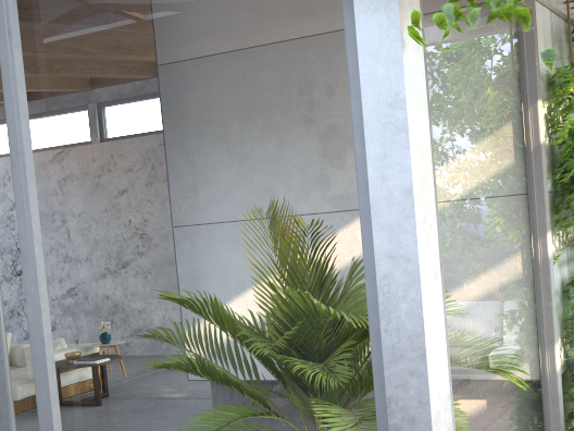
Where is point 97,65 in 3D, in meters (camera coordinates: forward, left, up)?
(3.75, 0.73, 0.57)

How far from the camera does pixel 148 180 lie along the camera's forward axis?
3663mm

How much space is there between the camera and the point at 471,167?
387 centimetres

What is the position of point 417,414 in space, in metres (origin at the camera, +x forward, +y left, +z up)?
(3.10, -0.42, -0.64)

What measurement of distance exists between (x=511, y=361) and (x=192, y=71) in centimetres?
188

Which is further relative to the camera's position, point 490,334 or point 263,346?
point 490,334

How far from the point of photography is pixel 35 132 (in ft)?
12.8

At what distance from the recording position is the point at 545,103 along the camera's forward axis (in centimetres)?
497

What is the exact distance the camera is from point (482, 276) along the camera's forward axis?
3902mm

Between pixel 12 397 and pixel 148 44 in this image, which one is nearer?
pixel 148 44

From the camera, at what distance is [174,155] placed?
3606 mm

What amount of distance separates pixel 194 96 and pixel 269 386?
3.59 ft

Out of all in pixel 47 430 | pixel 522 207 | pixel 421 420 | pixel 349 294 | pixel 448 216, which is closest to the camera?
pixel 421 420

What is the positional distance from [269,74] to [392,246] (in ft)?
2.53

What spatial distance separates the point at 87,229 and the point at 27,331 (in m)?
0.49

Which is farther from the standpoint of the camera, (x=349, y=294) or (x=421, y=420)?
(x=349, y=294)

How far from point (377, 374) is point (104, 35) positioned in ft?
5.43

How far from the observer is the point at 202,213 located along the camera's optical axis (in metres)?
3.56

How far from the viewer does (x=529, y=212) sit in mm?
4697

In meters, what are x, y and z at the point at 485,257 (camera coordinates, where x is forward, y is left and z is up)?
(3.97, -0.81, -0.17)

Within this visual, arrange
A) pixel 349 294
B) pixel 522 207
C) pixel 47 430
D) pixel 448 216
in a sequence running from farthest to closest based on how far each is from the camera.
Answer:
1. pixel 522 207
2. pixel 47 430
3. pixel 448 216
4. pixel 349 294

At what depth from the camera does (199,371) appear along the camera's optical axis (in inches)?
141

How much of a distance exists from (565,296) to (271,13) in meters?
2.64
